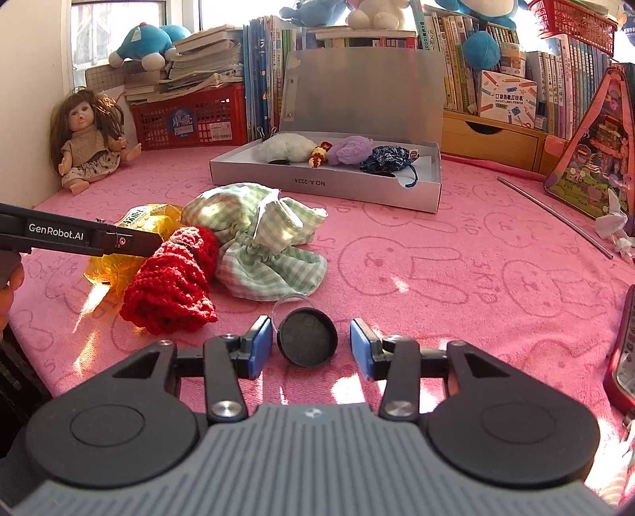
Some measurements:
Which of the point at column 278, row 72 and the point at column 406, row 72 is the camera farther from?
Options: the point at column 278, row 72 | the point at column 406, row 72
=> the point at column 278, row 72
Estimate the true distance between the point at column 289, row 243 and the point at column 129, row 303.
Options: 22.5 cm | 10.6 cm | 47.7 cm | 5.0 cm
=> 10.6 cm
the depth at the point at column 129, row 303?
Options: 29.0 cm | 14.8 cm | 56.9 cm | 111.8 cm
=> 14.8 cm
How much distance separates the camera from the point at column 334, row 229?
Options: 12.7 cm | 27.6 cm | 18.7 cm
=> 27.6 cm
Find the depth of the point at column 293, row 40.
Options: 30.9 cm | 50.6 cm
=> 50.6 cm
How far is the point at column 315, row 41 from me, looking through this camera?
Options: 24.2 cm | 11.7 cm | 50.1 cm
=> 50.1 cm
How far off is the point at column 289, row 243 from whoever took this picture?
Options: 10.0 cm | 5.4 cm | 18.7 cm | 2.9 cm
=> 18.7 cm
